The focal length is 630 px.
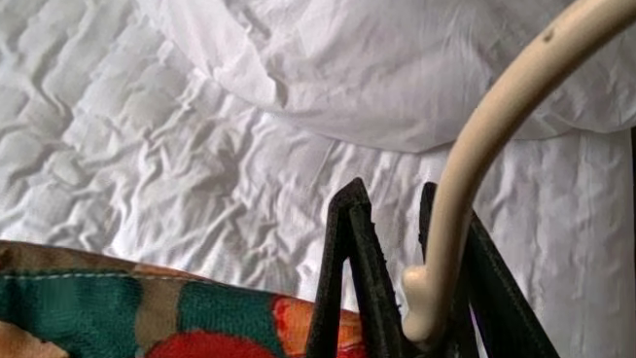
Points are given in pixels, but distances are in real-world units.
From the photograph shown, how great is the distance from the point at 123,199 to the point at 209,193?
0.364 ft

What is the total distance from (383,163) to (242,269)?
0.275 metres

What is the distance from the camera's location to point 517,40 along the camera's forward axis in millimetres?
868

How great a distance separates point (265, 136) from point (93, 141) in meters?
0.238

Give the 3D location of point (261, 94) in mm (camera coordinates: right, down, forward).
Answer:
(-80, -118, 916)

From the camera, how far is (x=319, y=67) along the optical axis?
2.892 ft

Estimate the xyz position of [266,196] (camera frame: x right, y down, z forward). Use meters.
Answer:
(-0.070, 0.026, 0.884)

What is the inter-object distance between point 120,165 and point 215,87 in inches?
7.75

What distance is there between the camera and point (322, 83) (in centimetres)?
89.0

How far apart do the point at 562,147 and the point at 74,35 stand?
77.9cm

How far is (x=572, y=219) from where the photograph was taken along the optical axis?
36.10 inches

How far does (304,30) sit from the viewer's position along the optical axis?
34.34 inches

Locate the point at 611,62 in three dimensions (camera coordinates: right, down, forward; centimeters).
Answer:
(43.4, -17.1, 91.6)

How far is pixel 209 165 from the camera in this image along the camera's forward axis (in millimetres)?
895

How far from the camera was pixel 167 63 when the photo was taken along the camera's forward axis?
98.9 centimetres

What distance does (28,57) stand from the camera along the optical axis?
95.4 cm

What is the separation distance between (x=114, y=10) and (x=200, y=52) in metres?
0.183

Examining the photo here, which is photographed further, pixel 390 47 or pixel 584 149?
pixel 584 149

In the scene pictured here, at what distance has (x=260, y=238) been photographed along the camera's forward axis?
0.839m
